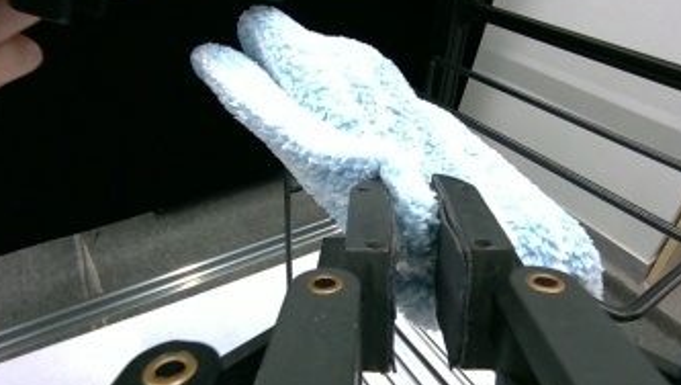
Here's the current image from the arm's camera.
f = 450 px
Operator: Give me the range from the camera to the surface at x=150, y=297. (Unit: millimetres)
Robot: 1283 millimetres
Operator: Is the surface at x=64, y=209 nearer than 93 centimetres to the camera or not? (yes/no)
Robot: no
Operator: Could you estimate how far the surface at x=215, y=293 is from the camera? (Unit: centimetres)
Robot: 46.1 centimetres
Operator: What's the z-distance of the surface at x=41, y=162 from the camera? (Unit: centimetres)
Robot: 120.2 centimetres
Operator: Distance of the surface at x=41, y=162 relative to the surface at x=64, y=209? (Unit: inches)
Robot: 6.7 inches
